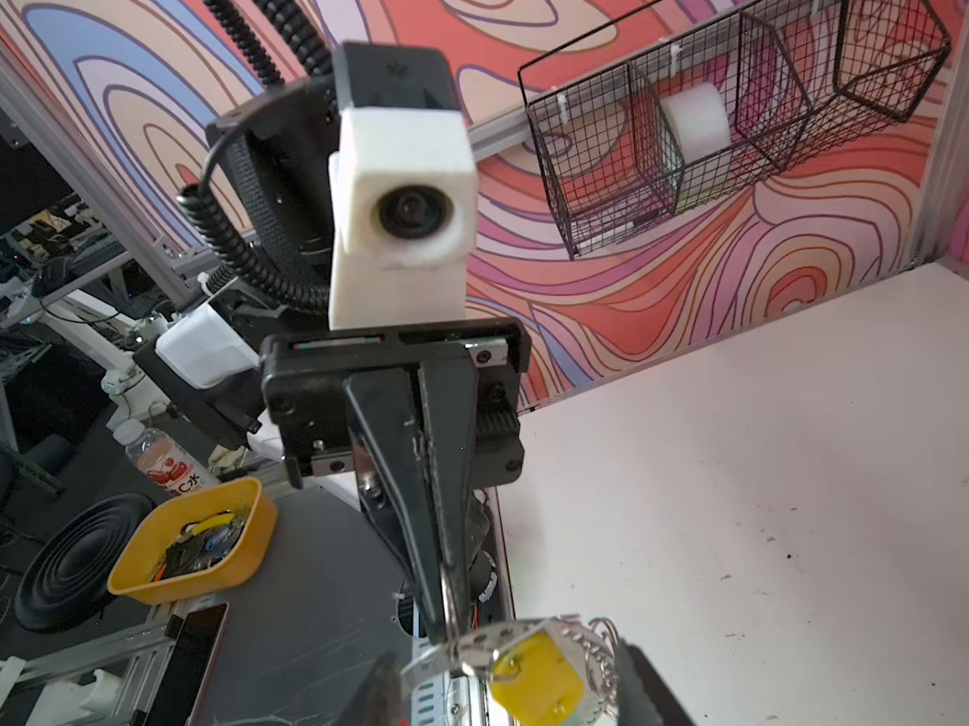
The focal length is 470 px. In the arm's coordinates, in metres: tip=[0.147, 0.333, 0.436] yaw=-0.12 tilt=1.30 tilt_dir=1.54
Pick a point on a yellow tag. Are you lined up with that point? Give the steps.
Yellow tag: at (535, 689)
Going straight down, the gripper lands: below the picture
Offset right in the picture: about -0.002 m
Offset up in the picture: about 0.012 m
Picture right, in the arm's axes = (cos(yaw), sin(yaw)) = (cos(-0.12), sin(-0.12)) = (0.993, -0.120)
Picture up, in the arm's axes = (-sin(yaw), cos(yaw)) = (0.120, 0.993)
Move = offset right * picture right + offset up * picture up = -0.002 * (0.993, -0.120) + 0.012 * (0.120, 0.993) = (-0.001, 0.012) m
Target = tip + move = (0.147, 0.333) + (-0.001, 0.012) = (0.146, 0.345) m
Length of the move = sqrt((-0.001)^2 + 0.012^2) = 0.012 m
Lined up (within 0.02 m)? 0.012 < 0.02, so yes
